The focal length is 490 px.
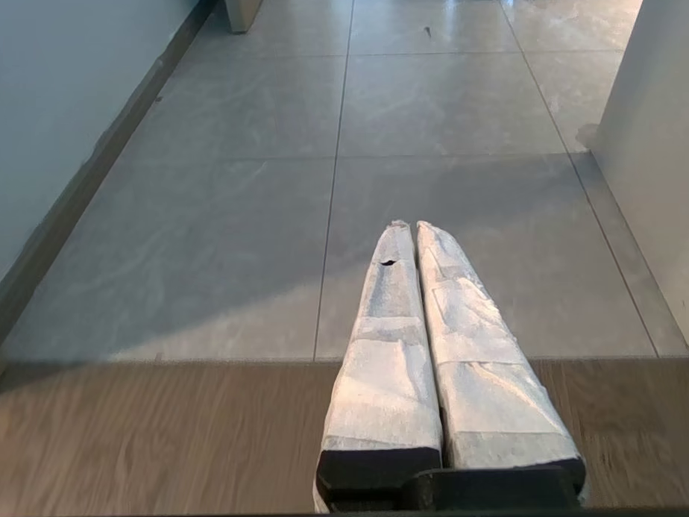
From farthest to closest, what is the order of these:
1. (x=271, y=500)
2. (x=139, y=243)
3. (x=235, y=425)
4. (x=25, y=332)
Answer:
(x=139, y=243)
(x=25, y=332)
(x=235, y=425)
(x=271, y=500)

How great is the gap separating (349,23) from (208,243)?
1.297 meters

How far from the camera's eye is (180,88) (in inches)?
65.41

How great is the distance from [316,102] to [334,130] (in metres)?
0.176

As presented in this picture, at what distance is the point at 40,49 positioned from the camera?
42.85 inches

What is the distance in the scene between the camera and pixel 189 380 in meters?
0.877

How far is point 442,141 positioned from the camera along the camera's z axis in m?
1.349

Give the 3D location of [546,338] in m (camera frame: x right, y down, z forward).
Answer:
(0.376, 0.150, 0.882)

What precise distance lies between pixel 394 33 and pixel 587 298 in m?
1.368

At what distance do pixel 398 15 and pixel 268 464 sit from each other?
6.092ft

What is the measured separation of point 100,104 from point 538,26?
1587mm

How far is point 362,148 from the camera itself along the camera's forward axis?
134.4 cm

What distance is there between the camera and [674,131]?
0.876m

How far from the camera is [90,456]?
31.28 inches

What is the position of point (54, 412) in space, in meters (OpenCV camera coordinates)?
(-0.499, 0.265, 0.852)

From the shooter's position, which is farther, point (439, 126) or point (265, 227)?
point (439, 126)

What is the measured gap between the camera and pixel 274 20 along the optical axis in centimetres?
203.9

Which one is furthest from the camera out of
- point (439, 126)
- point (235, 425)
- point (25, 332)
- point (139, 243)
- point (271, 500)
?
point (439, 126)

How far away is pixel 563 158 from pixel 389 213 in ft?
1.687

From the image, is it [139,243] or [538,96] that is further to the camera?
[538,96]

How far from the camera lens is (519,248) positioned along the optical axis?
104.2 centimetres

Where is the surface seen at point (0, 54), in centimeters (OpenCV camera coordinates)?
(-66.5, -39.4, 97.4)

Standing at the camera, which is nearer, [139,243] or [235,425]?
[235,425]
